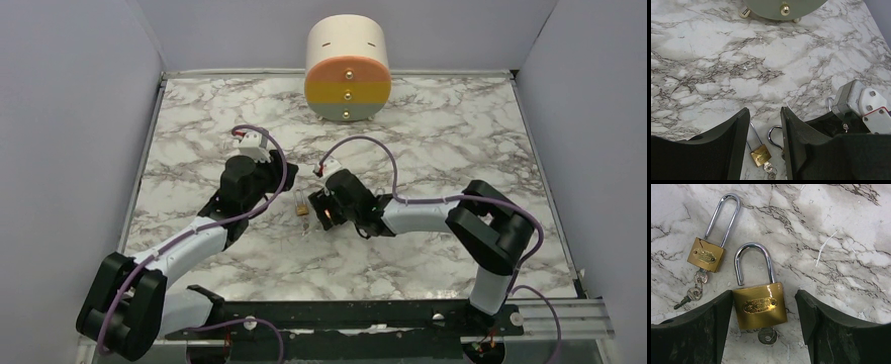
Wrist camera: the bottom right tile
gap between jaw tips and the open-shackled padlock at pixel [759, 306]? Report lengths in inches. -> 0.6in
